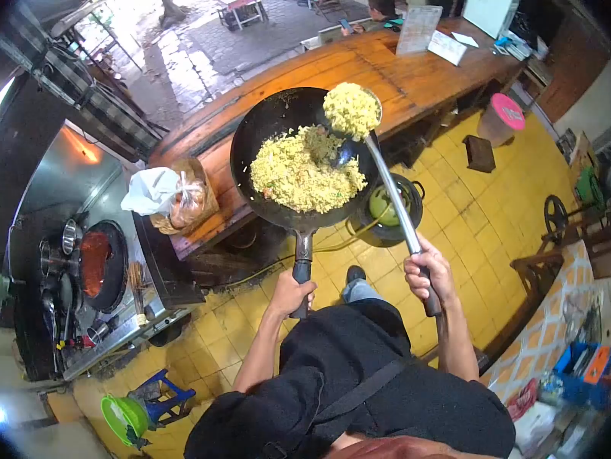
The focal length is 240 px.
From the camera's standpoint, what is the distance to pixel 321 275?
139.4cm

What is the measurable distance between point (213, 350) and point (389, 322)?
1.322m

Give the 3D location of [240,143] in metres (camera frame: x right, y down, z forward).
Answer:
(-0.162, -0.214, 0.542)

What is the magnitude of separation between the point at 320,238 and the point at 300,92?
3.213ft

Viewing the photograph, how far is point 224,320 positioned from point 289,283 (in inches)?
44.94

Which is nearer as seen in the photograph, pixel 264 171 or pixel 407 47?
pixel 264 171

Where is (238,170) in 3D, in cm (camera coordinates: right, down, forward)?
(-16.4, -14.5, 54.9)

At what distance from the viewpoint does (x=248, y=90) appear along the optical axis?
2.577 feet

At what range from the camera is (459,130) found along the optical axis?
137.0cm

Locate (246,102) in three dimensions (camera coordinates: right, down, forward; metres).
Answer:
(-0.225, -0.487, 0.786)

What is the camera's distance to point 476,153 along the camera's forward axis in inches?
50.76

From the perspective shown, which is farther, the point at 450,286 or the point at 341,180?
the point at 341,180

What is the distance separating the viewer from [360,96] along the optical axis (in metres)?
0.455

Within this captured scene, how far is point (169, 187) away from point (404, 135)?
1.090 m

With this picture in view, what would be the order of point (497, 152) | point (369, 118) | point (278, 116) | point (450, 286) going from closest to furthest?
1. point (450, 286)
2. point (369, 118)
3. point (278, 116)
4. point (497, 152)

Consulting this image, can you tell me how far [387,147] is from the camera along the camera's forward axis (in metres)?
1.100

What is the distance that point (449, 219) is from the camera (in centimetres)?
132.2

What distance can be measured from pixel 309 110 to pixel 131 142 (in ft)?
2.380

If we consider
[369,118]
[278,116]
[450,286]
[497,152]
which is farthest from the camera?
[497,152]

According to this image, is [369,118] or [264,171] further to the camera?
[264,171]

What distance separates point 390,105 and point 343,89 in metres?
0.366

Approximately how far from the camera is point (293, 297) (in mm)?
449

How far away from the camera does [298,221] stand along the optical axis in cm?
57.1
